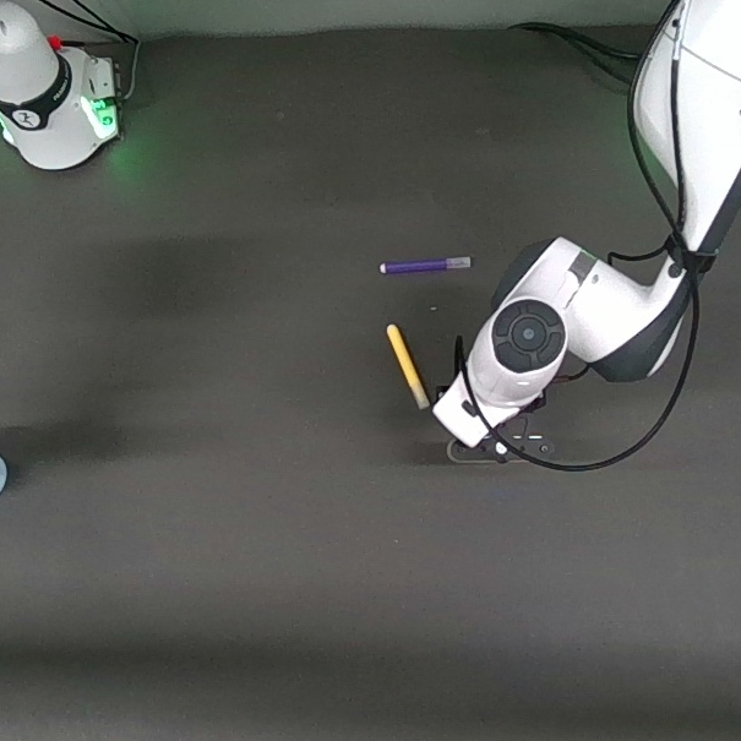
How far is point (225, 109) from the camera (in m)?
1.292
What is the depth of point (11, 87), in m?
1.110
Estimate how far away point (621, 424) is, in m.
1.083
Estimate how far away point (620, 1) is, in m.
1.300
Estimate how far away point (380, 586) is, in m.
1.024
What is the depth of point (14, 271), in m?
1.209
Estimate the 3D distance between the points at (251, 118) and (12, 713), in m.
0.923
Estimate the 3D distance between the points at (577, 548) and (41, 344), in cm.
80.5
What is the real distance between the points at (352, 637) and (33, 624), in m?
0.406
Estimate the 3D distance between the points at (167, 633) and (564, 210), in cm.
82.1
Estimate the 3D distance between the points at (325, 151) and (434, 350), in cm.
37.4
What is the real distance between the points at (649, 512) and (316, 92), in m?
0.821
